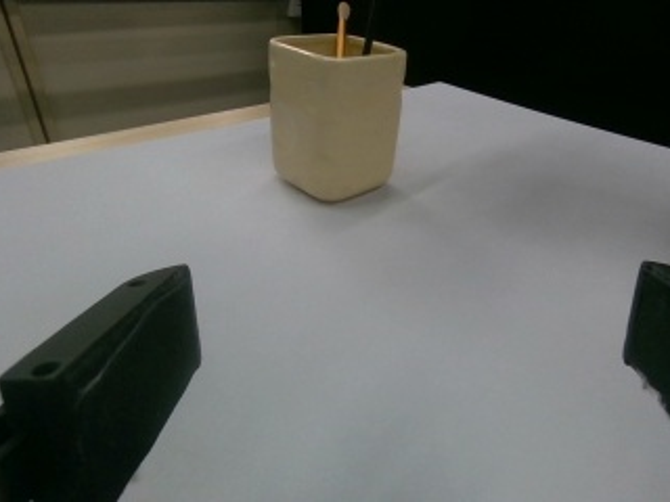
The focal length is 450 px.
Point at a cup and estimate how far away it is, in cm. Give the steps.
Position in the image: (338, 95)
Endpoints: (337, 59), (337, 199)
Size in pixels = 199 − 59 = 140 px
Real size ≈ 10.2 cm
Depth = focal length × real size / size in pixels = 450 × 10.2 / 140 = 32.8 cm
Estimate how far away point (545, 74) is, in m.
0.987
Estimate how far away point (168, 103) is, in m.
1.532
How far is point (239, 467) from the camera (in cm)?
17.5
